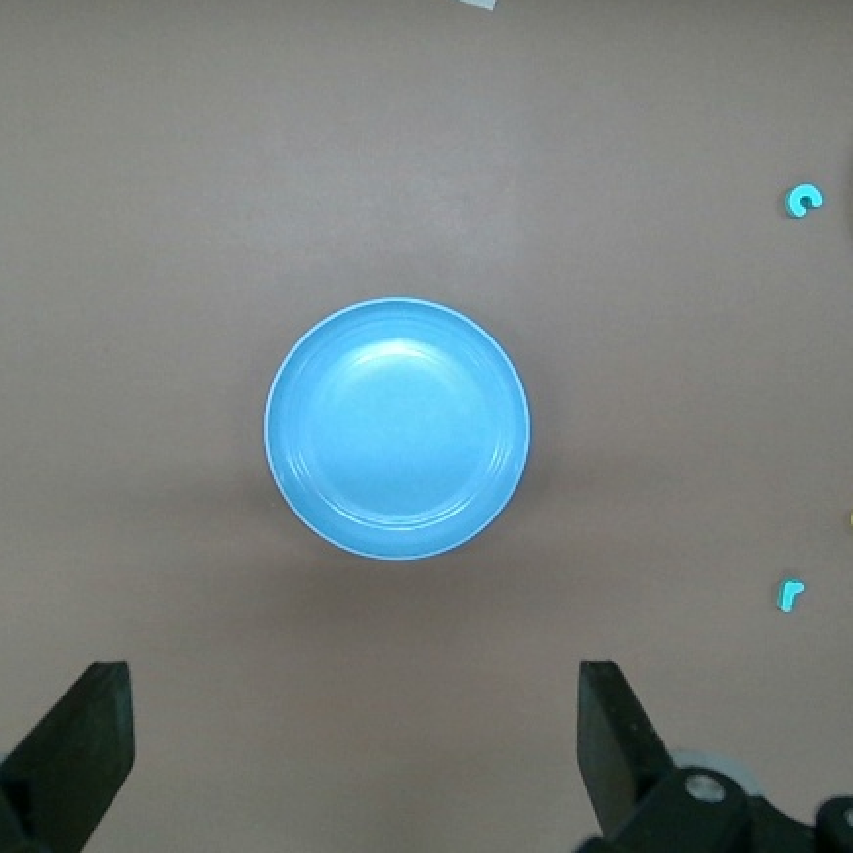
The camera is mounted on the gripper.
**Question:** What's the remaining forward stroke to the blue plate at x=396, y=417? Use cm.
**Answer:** 42 cm.

